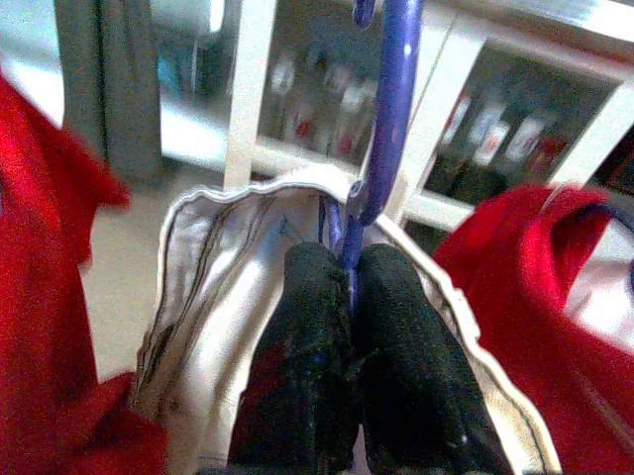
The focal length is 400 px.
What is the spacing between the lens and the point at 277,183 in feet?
0.44

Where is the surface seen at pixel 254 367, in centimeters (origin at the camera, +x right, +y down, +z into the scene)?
(-1.0, 2.1, 6.4)

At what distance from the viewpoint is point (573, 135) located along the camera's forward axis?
735 millimetres

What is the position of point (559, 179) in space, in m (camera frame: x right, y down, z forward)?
(0.468, -0.104, 0.772)

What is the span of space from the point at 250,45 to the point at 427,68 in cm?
31.8

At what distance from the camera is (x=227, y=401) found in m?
0.16

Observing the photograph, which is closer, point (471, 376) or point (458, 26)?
point (471, 376)

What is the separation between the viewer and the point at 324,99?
827 millimetres

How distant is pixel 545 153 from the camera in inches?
30.69

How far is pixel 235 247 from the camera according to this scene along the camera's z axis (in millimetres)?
147

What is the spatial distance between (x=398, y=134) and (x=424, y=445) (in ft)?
0.15

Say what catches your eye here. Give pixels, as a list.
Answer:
- purple hanger [387, 110]

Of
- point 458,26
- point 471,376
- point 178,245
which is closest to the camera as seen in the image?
point 471,376

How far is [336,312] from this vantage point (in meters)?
0.07

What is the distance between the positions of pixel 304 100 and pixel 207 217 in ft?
2.43

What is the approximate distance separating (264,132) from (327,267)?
81.5 cm

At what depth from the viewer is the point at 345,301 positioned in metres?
0.07

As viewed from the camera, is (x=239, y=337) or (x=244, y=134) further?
(x=244, y=134)
